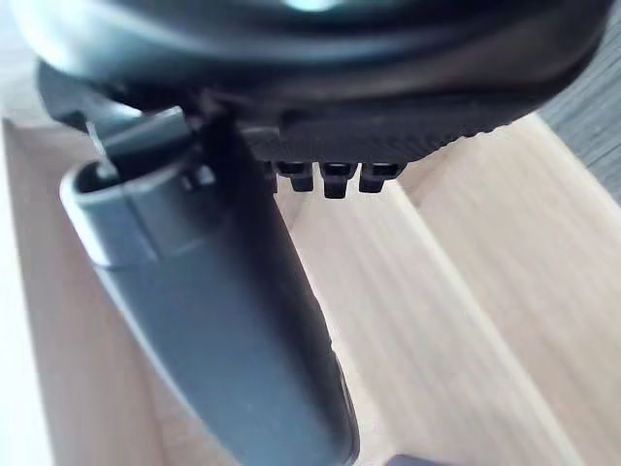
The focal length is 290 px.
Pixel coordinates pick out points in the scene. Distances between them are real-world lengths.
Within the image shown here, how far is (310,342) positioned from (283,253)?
0.020 metres

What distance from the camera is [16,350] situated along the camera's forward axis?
19.8 centimetres

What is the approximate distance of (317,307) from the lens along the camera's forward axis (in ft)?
0.227

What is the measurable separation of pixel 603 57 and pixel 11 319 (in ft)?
2.815

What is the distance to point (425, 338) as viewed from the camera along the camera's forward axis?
0.408 meters

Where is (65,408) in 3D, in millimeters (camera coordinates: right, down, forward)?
(-188, 129, 215)

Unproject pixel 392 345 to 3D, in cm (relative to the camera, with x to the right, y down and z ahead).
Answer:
(12.4, 17.8, 47.8)

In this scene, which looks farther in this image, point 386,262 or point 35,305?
point 386,262

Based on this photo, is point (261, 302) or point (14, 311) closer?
point (261, 302)

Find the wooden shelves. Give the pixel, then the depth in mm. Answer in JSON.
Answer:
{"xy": [438, 319], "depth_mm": 378}

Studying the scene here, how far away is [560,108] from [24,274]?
32.54 inches

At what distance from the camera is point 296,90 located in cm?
4.8

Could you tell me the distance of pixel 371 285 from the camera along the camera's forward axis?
0.483 metres

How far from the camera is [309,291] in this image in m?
0.066

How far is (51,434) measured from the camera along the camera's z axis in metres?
0.188

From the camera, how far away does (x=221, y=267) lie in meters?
0.049

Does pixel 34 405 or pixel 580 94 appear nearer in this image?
pixel 34 405

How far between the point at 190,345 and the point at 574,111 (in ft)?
2.483
